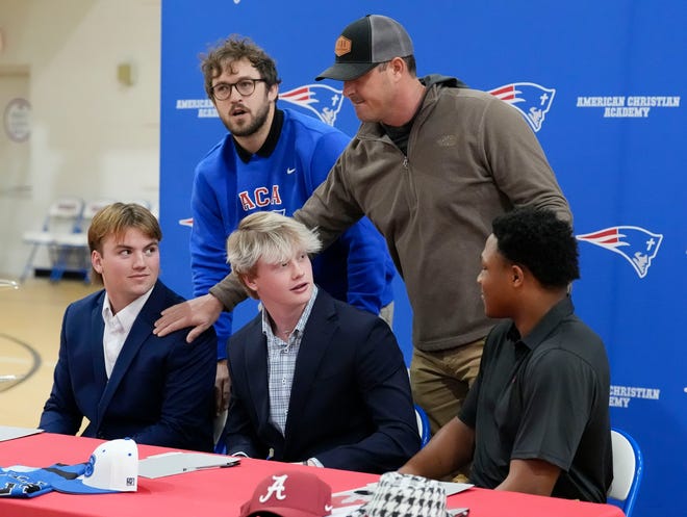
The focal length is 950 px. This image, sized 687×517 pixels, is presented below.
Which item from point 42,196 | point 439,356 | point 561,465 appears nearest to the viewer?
point 561,465

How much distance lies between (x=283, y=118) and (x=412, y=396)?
3.80ft

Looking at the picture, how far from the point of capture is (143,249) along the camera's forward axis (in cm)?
308

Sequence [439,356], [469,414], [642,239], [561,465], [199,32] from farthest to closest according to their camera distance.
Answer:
[199,32]
[642,239]
[439,356]
[469,414]
[561,465]

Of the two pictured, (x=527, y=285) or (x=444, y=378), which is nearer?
(x=527, y=285)

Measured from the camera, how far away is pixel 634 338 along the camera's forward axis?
3.72m

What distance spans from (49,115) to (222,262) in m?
9.98

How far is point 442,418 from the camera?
319 cm

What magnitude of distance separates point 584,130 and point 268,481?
2492mm

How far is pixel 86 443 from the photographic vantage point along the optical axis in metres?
2.44

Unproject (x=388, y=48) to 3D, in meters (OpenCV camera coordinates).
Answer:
(0.14, -0.66, 2.96)

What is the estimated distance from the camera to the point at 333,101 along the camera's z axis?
173 inches

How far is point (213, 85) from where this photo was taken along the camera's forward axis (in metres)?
3.36

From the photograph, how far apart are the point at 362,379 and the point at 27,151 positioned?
11515 millimetres

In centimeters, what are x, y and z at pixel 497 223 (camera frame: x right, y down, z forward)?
(39, -9, 239)

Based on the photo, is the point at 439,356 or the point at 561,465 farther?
the point at 439,356

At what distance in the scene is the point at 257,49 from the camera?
3.37 meters

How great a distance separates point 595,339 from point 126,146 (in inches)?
418

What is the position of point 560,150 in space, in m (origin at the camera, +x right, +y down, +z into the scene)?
(0.88, -0.44, 3.84)

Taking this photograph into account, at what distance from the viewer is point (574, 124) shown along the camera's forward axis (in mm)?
3807

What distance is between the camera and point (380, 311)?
3.47 m

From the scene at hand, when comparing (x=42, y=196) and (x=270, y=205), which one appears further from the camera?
(x=42, y=196)

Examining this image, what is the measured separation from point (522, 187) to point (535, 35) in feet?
4.23
